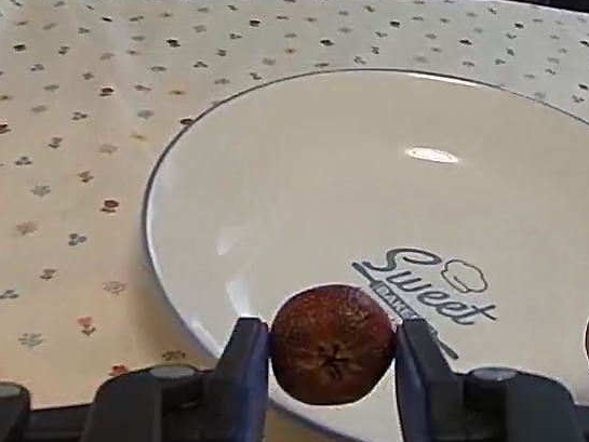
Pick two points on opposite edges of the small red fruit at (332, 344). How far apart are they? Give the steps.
True span: about 2.2 cm
Edge pixels: (332, 284), (332, 406)
Span in pixels = 406 - 284 = 122 px
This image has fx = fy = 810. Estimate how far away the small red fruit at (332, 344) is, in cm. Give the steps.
Distance = focal length * true span / span in pixels = 810 * 2.2 / 122 = 14.6 cm
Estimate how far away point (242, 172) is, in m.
0.302
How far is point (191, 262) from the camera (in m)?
0.251
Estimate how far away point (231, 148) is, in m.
0.304
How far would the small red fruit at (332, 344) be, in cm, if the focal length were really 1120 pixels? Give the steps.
Distance = focal length * true span / span in pixels = 1120 * 2.2 / 122 = 20.2 cm
